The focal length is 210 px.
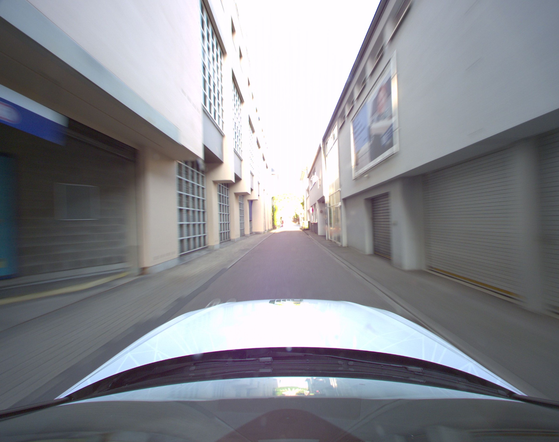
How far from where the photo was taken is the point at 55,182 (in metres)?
4.92

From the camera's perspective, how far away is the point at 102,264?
5465mm

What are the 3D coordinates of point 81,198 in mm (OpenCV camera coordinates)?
(-5042, -513, 5223)

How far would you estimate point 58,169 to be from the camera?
496 centimetres

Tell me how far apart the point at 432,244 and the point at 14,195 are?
9.95m

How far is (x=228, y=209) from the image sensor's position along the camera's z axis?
1540 centimetres

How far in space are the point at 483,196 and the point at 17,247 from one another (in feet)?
31.8

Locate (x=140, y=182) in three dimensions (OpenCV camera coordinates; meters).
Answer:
(-3.98, -1.02, 5.85)

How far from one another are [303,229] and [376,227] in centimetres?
2449

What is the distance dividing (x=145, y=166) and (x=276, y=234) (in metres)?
19.3

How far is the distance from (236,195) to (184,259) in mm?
8788

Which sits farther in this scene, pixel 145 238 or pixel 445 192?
pixel 145 238

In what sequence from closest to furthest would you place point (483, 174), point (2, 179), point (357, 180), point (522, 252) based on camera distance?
point (522, 252) < point (483, 174) < point (2, 179) < point (357, 180)

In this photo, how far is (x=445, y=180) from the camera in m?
5.05

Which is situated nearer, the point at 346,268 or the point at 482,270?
the point at 482,270

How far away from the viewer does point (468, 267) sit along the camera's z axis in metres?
4.46

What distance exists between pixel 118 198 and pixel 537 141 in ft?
28.9

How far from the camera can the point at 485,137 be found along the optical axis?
124 inches

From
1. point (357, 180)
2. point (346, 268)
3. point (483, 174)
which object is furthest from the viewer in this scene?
point (357, 180)

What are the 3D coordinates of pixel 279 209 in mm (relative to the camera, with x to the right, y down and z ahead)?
(-728, -2039, 40555)

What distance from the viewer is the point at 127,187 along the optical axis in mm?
5847

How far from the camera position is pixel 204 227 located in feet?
35.9

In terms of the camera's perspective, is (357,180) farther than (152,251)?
Yes
